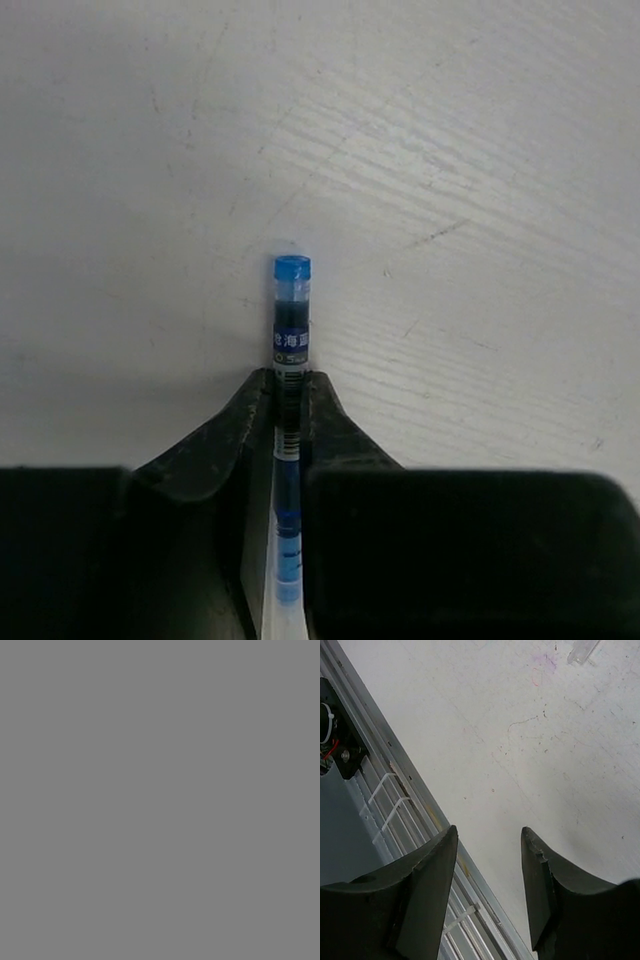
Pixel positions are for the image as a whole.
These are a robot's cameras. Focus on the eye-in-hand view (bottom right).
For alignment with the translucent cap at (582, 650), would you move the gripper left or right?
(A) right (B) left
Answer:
A
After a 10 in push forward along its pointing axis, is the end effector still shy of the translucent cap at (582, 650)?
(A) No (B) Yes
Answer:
A
